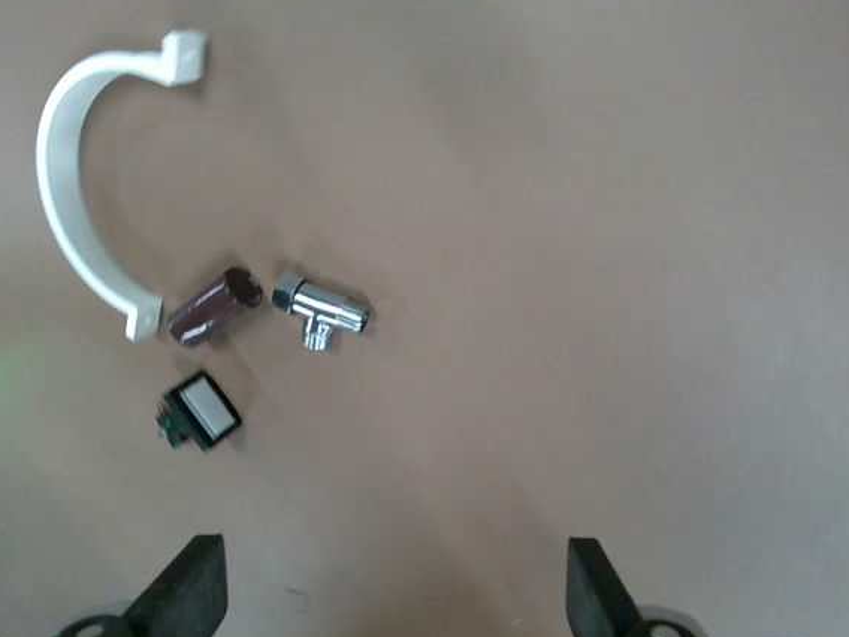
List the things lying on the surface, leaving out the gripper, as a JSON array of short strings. ["white curved piece", "dark brown cylinder", "shiny metal T-shaped fitting", "small black and green part with a pale rectangular face"]
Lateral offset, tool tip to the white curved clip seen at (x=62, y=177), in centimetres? 23.4 centimeters left
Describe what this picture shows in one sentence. A white curved piece, a dark brown cylinder, a shiny metal T-shaped fitting and a small black and green part lie on a plain beige-grey surface, with two dark gripper fingers at the bottom edge.
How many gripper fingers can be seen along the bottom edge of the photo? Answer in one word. Two
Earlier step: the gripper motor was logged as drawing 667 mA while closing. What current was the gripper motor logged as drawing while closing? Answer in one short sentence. The gripper motor was logged as drawing 667 mA.
